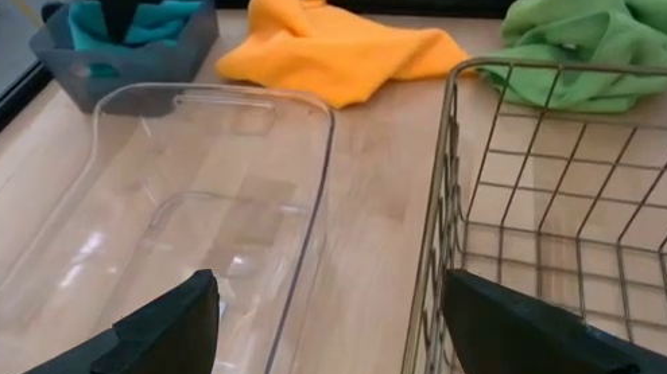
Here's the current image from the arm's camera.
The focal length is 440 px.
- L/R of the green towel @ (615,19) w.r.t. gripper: Right
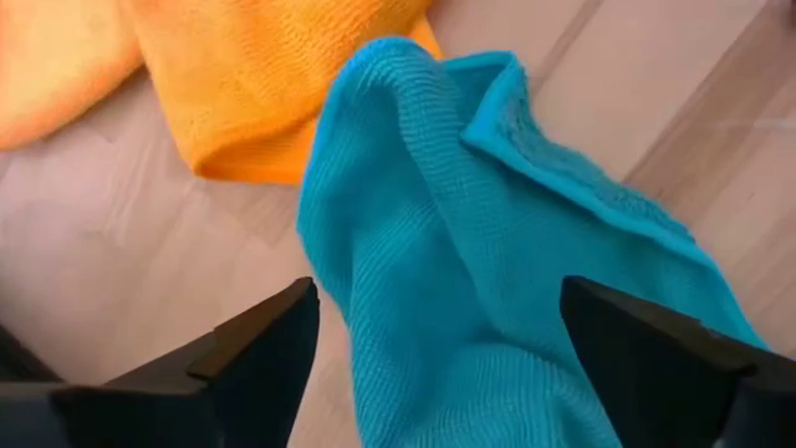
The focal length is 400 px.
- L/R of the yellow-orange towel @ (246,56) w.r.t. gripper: Left
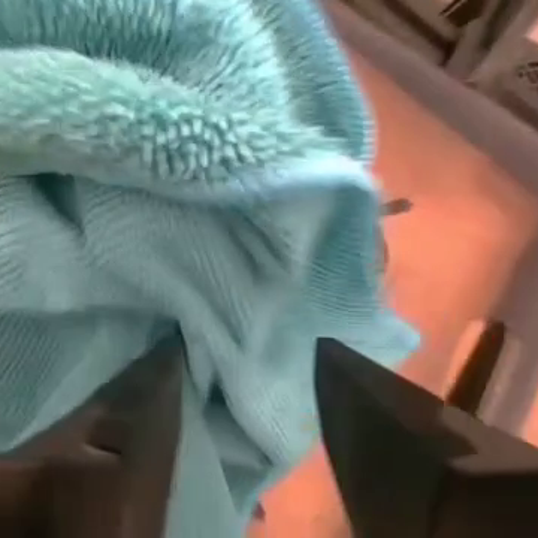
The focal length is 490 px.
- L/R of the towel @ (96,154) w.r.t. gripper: Left
